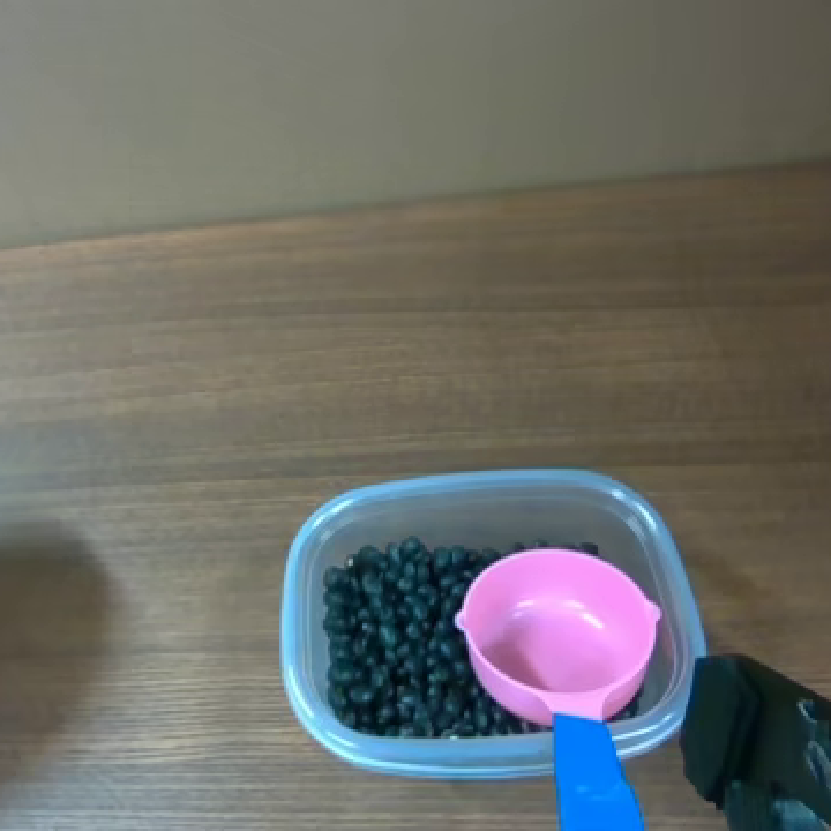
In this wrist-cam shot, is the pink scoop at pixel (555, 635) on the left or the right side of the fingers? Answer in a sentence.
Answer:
The side of the gripper that the pink scoop at pixel (555, 635) is on is the right.
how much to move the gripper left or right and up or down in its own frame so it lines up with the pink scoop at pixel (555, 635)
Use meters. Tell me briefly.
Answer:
Shift 0.089 meters right and 0.149 meters down.
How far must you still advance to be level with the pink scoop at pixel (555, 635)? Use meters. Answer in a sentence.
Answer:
Measured along the approach axis, the fingertips are short of the pink scoop at pixel (555, 635) by 0.181 meters.
